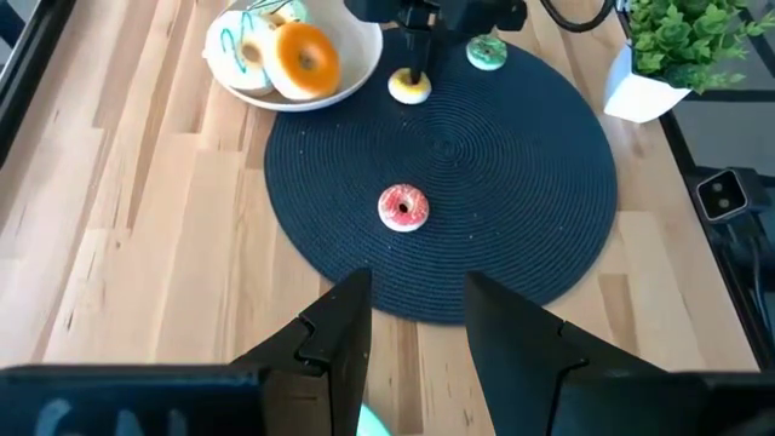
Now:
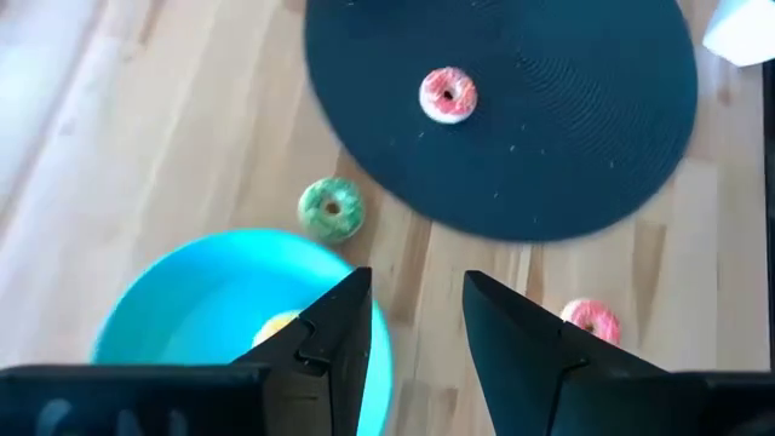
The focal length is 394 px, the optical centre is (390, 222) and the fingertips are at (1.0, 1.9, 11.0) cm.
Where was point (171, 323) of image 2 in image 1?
out of view
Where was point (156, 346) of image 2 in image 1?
out of view
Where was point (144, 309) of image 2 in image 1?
out of view
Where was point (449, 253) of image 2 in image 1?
[440, 350]
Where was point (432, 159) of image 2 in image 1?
[404, 266]
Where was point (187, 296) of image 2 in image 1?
out of view
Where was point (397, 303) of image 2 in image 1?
[403, 416]
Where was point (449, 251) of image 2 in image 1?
[439, 348]
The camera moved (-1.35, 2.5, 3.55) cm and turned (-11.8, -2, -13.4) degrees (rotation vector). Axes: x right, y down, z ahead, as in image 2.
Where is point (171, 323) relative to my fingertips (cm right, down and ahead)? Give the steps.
Same point in image 1: out of view, so can't triangulate
Estimated depth: about 29.7 cm
Right of the camera: about -16.7 cm
Down from the camera: about 7.8 cm
Offset = (right, down, depth) - fingertips = (-16.7, 7.8, 29.7) - (1.0, 1.9, 11.0) = (-17.7, 5.9, 18.7) cm
Between the fingers? no
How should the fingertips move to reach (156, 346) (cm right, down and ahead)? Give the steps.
Same point in image 1: out of view, so can't triangulate
Estimated depth: about 29.1 cm
Right of the camera: about -17.5 cm
Down from the camera: about 9.4 cm
Offset = (right, down, depth) - fingertips = (-17.5, 9.4, 29.1) - (1.0, 1.9, 11.0) = (-18.5, 7.5, 18.1) cm
Between the fingers? no
